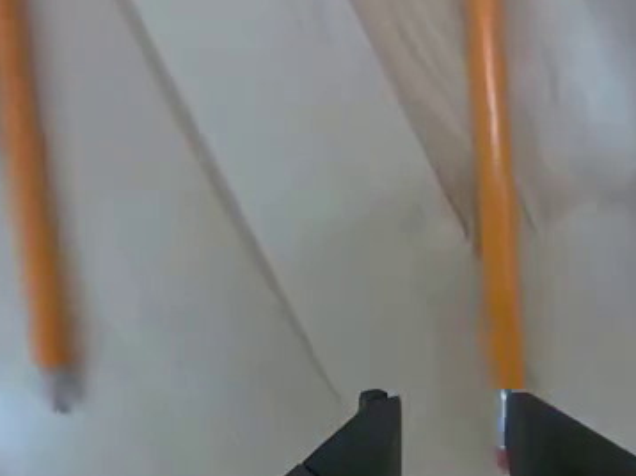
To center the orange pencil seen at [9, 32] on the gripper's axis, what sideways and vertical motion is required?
Left 10.0 centimetres, up 7.0 centimetres.
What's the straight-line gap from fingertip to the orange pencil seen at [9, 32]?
13.2 centimetres.
